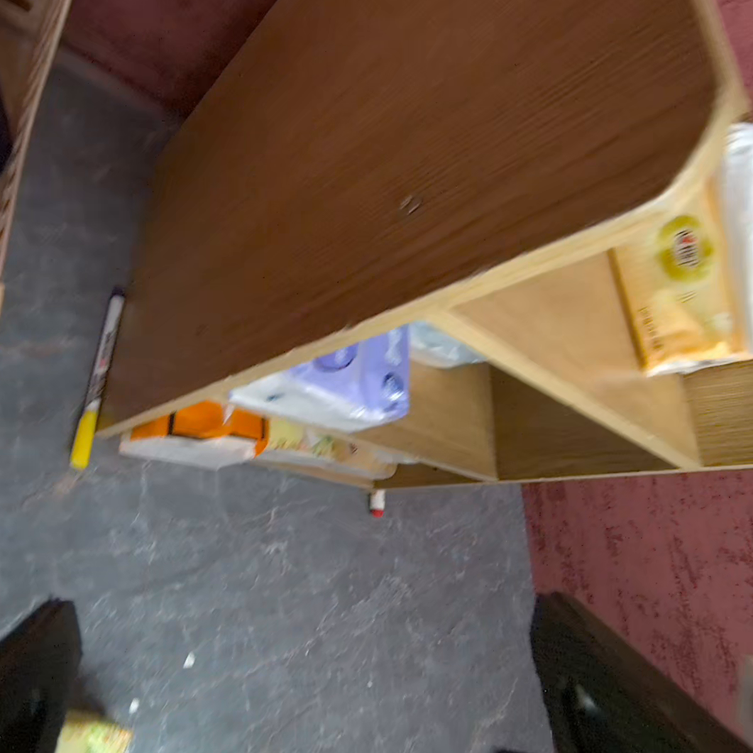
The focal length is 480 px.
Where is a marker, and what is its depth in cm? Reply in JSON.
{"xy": [116, 301], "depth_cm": 41.2}
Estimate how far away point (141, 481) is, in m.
0.399
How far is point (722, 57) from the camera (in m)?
0.104
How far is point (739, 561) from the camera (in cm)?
62.8
